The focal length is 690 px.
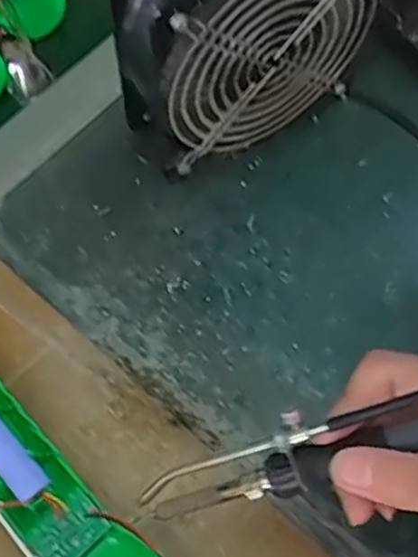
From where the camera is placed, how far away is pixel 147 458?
1.207ft

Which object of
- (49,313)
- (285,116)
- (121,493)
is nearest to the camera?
(121,493)

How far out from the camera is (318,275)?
0.418 m

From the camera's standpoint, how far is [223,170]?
1.461ft

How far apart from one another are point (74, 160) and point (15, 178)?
3.9cm

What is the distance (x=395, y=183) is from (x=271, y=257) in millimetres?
94

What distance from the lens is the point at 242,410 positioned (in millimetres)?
385

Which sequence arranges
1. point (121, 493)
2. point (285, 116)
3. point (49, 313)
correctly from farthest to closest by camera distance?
point (285, 116) > point (49, 313) > point (121, 493)

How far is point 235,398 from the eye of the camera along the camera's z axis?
389mm

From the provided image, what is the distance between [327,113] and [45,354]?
0.240m

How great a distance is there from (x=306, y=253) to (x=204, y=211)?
69 mm

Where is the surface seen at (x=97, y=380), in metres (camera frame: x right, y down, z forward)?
(-0.063, 0.057, 0.384)

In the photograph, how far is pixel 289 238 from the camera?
1.406ft

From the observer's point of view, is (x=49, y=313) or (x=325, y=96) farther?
(x=325, y=96)

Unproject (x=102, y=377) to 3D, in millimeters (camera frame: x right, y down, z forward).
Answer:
(-60, 56, 385)

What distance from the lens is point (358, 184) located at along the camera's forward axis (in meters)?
0.442

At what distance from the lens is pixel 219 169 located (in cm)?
44.5

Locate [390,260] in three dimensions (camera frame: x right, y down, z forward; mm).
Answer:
(110, -11, 426)

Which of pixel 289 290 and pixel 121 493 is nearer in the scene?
pixel 121 493

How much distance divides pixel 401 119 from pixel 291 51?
0.107 m

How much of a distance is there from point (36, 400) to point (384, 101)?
0.293m

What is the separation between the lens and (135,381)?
386mm
